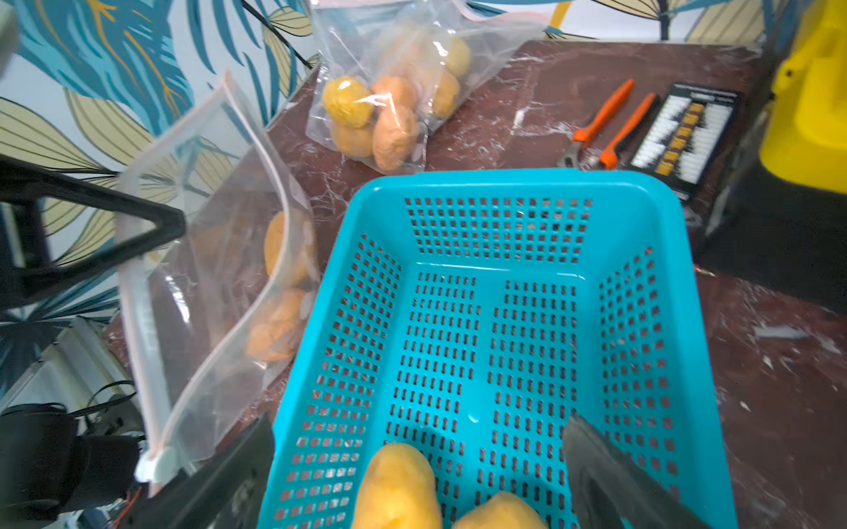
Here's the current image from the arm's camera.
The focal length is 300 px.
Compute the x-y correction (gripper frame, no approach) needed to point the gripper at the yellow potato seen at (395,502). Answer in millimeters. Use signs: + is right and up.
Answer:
[-16, -149]
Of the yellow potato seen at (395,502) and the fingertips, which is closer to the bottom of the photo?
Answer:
the yellow potato seen at (395,502)
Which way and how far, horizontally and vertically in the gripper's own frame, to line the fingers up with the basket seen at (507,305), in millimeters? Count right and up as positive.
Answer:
[+93, -89]
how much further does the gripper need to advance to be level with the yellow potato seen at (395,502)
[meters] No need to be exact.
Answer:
0.05
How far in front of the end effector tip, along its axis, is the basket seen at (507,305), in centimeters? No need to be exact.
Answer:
20
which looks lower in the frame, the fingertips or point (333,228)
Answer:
the fingertips
